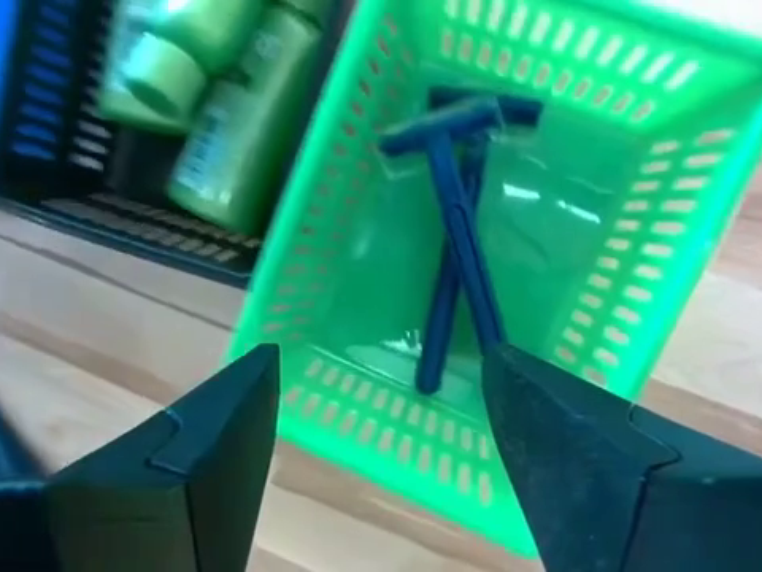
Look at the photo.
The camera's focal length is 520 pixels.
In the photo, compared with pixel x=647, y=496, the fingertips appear higher.
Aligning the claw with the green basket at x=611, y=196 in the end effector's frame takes 87 millimetres right and 20 millimetres up.
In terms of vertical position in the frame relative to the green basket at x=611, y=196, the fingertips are further down.
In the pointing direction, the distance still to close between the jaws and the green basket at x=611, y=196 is 92 millimetres.
